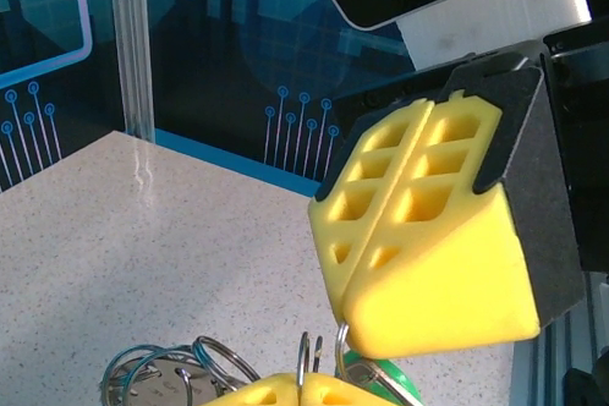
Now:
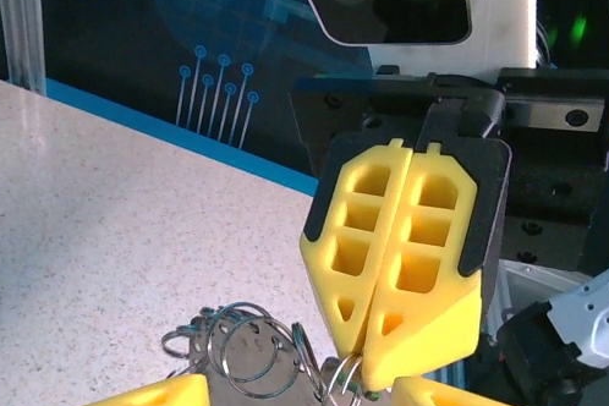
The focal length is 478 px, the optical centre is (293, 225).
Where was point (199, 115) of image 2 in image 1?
[285, 152]
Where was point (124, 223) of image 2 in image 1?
[204, 247]
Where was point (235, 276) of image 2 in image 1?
[305, 300]
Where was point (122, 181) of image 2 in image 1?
[208, 212]
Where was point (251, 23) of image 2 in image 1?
[327, 60]
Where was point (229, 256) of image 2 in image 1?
[300, 280]
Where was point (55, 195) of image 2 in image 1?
[147, 223]
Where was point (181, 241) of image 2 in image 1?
[255, 265]
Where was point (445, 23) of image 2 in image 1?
moved
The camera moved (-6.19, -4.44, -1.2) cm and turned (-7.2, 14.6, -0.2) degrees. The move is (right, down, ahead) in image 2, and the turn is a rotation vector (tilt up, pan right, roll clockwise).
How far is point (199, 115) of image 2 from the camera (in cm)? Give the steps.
Same point in image 1: (285, 152)
Lens distortion: small
With the camera's turn undone = (285, 152) rotated by (7.2, -14.6, 0.2) degrees = (158, 84)
Disparity in x = 158 − 199 = -41 px
Pixels from centre = 158 − 293 = -135 px
Depth = (focal length × move right − pixels from centre × move ahead) ÷ disparity = (478 × (-6.19) − (-135) × (-1.2)) ÷ (-41) = (-2958.82 − 162) ÷ (-41) = -3120.82 ÷ (-41) = 76.1 cm
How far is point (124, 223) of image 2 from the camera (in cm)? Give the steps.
Same point in image 1: (204, 247)
Lens distortion: small
With the camera's turn undone = (204, 247) rotated by (7.2, -14.6, 0.2) degrees = (68, 185)
Disparity in x = 68 − 124 = -56 px
Pixels from centre = 68 − 293 = -225 px
Depth = (focal length × move right − pixels from centre × move ahead) ÷ disparity = (478 × (-6.19) − (-225) × (-1.2)) ÷ (-56) = (-2958.82 − 270) ÷ (-56) = -3228.82 ÷ (-56) = 57.7 cm
